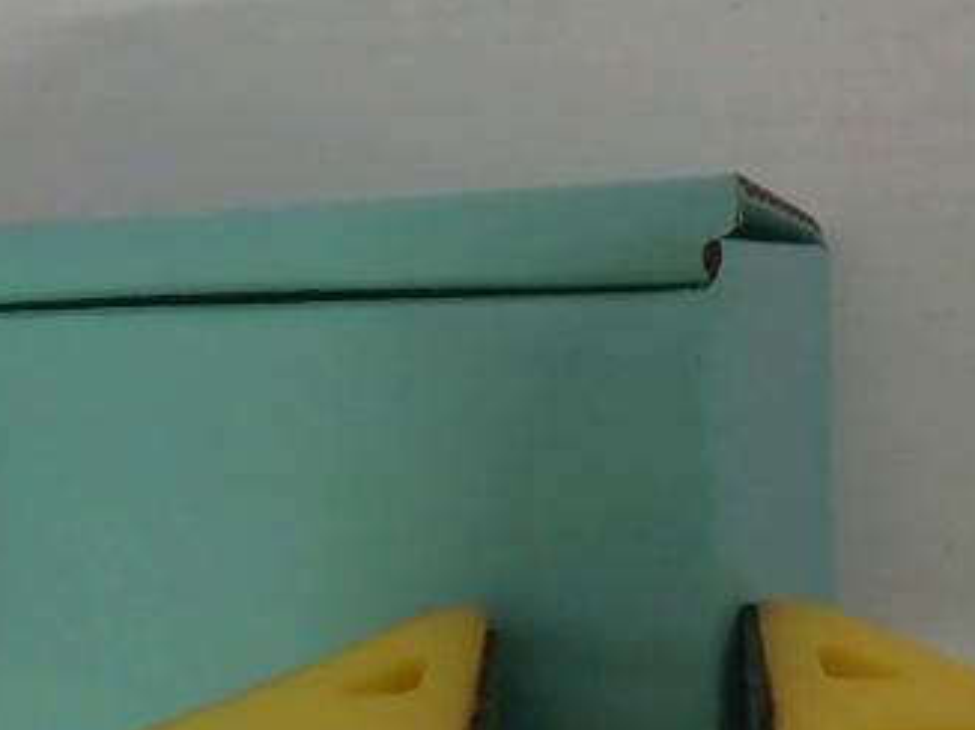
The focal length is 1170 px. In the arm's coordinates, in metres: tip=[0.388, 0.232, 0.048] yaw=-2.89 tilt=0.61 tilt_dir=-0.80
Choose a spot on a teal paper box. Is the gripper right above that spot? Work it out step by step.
Teal paper box: at (79, 481)
Spot straight below the gripper: (624, 675)
Gap right in the image ≈ -0.049 m
Gap up in the image ≈ 0.015 m
Image right, in the arm's axes = (cos(yaw), sin(yaw)) = (cos(-2.89), sin(-2.89)) = (-0.969, -0.249)
Image up, in the arm's axes = (-sin(yaw), cos(yaw)) = (0.249, -0.969)
Move = gap right × image right + gap up × image up = -0.049 × (-0.969, -0.249) + 0.015 × (0.249, -0.969) = (0.051, -0.002) m
New position = tip + move = (0.388, 0.232) + (0.051, -0.002) = (0.439, 0.230) m
Distance to move = √(0.051² + (-0.002)²) = 0.051 m
Lined up (within 0.02 m)? 0.051 ≥ 0.02, so no
